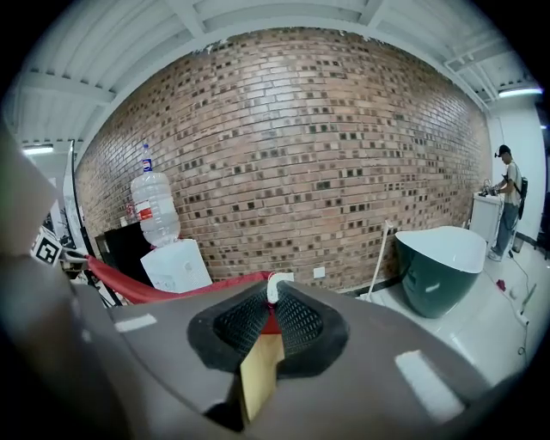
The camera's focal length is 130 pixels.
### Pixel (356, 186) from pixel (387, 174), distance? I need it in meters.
0.289 meters

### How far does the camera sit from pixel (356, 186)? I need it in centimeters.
78.3 centimeters

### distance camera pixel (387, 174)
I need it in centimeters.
74.1 centimeters

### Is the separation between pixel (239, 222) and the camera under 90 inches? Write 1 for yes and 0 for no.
1

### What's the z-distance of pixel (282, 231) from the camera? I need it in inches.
35.2 inches

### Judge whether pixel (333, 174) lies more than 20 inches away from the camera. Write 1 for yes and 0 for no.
1

